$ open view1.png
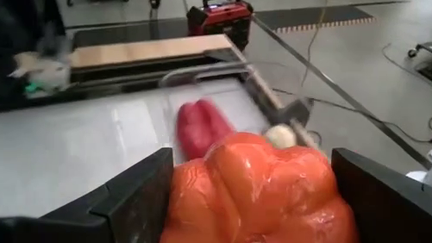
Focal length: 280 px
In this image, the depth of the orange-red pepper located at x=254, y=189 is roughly 8.7cm.
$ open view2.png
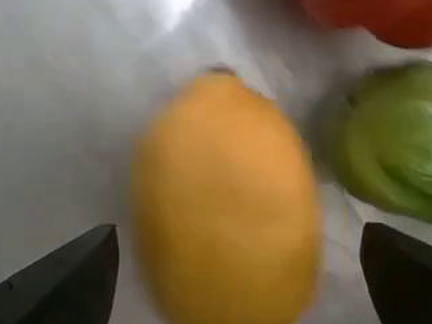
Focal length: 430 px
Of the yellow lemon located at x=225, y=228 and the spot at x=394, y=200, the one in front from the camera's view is the yellow lemon located at x=225, y=228.
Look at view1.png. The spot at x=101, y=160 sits 35.8cm from the camera.
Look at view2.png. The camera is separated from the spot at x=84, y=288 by 8.1cm.
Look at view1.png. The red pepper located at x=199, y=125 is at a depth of 28.8cm.
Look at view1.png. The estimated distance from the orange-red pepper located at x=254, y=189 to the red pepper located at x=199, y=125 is 20.3cm.
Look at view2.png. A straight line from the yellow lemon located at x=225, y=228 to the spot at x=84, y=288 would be 3.6cm long.
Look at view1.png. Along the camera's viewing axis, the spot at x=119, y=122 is 41.3cm out.
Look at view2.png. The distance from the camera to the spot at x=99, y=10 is 13.8cm.
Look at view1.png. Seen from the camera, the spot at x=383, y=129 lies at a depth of 182.1cm.
